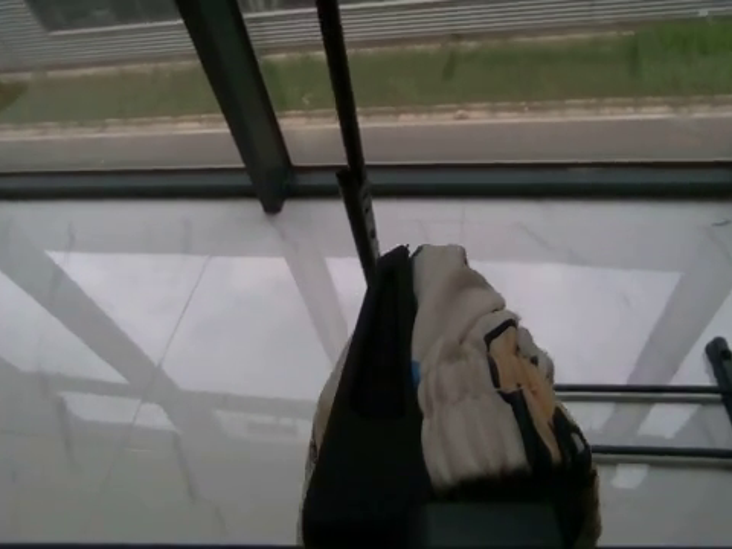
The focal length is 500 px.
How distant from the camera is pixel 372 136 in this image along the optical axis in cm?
153.7

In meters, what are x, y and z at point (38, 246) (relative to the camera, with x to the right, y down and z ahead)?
(-1.161, -0.100, 1.746)

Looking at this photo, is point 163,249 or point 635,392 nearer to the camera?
point 635,392

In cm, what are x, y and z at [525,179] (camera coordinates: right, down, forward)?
(48.0, -28.9, 150.5)

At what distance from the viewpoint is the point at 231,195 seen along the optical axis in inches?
67.35

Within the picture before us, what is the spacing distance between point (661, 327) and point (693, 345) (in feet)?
0.257

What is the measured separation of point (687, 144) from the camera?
1397 mm

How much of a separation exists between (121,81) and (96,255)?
1.884 ft

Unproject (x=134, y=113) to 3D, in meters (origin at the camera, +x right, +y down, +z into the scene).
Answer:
(-0.740, -0.514, 1.579)

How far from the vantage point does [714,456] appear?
3.360 ft

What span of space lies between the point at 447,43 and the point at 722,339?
0.981 m

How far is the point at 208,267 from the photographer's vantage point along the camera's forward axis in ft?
5.082

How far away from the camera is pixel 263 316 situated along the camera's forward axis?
140.4cm

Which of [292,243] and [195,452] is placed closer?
[195,452]

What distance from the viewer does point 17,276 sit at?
5.470 ft

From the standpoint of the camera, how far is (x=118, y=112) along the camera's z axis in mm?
1583

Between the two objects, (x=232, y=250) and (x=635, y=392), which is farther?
(x=232, y=250)

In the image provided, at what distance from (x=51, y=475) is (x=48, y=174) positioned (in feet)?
3.844

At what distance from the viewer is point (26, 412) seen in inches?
52.19

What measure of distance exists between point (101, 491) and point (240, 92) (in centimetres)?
104.6

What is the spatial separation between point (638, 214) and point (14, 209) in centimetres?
220.2
